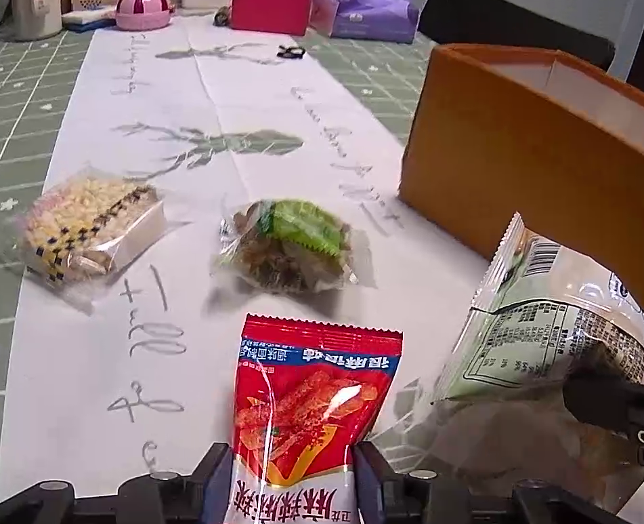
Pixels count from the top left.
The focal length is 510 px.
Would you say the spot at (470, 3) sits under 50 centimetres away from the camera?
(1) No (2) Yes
1
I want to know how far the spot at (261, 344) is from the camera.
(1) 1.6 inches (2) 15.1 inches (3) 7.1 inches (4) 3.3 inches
3
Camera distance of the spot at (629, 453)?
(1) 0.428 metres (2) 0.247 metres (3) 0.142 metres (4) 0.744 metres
3
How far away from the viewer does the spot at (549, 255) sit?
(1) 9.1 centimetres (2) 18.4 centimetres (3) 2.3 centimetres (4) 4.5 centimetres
2
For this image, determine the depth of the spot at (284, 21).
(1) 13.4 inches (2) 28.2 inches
2
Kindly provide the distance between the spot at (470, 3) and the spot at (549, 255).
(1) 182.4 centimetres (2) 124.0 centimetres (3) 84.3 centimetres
3
